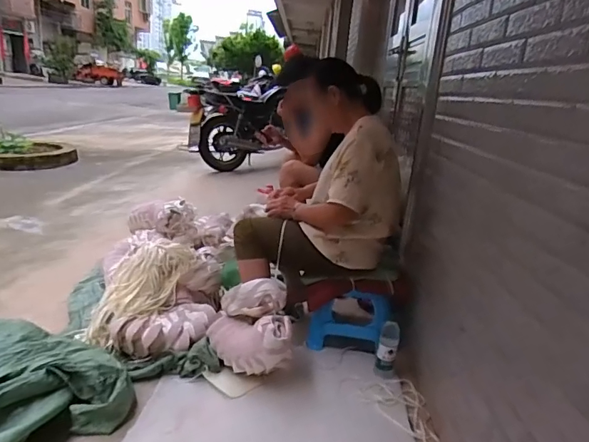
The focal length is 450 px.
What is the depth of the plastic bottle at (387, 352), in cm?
147.6
